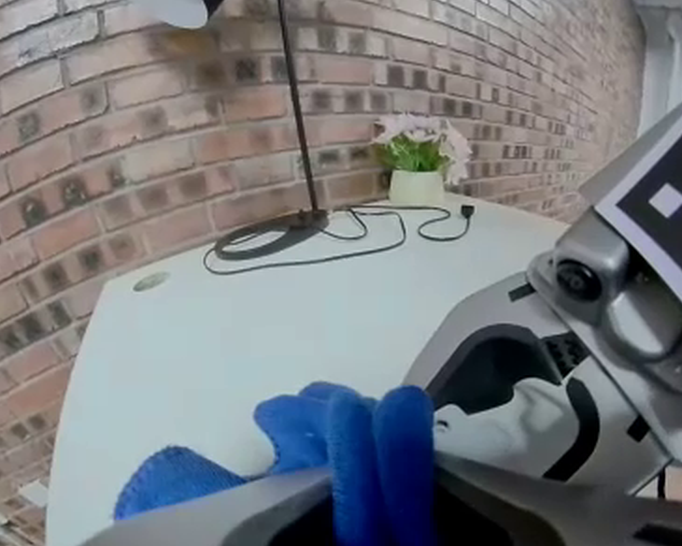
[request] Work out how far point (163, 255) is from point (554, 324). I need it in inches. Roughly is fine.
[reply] I get 22 in.
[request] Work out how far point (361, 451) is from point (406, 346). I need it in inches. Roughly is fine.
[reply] I get 6 in.
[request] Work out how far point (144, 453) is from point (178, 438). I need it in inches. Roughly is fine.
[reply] I get 1 in.
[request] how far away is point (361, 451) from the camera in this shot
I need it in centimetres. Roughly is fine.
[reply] Roughly 7 cm from the viewpoint.
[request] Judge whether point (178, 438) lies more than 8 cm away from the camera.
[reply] Yes.
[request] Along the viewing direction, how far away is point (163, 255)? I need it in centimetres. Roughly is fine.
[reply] Its depth is about 48 cm.
